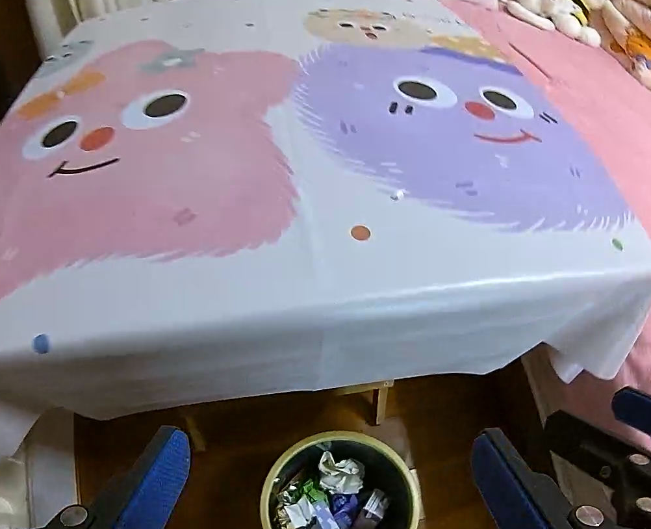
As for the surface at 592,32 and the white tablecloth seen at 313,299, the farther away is the surface at 592,32.
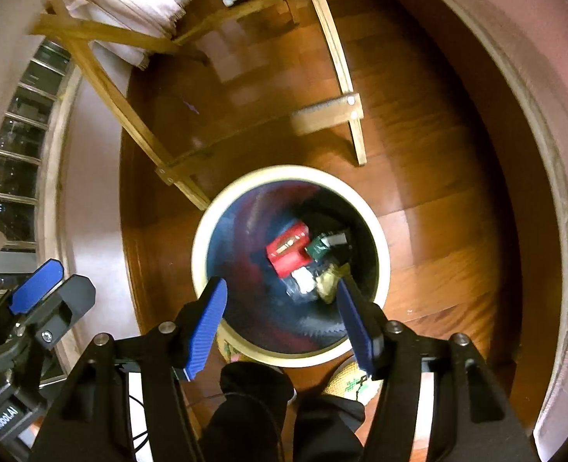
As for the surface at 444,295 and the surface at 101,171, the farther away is the surface at 101,171.
